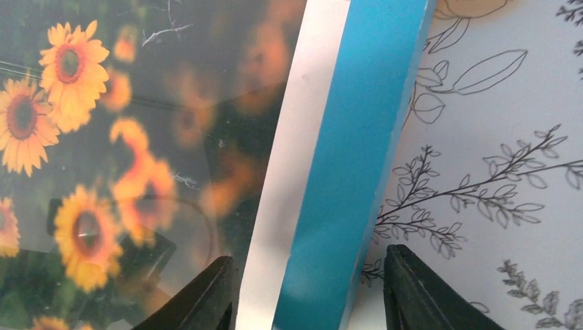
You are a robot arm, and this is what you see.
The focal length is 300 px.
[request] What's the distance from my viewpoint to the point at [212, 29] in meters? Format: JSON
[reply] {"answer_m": 0.123}
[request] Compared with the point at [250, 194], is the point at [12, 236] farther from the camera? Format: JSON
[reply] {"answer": true}
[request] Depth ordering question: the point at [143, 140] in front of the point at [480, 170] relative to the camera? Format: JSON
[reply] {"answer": false}
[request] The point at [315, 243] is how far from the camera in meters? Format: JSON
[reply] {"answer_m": 0.087}
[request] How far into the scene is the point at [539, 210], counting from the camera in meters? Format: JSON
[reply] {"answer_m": 0.082}
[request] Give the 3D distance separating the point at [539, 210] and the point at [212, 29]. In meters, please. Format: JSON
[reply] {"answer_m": 0.131}
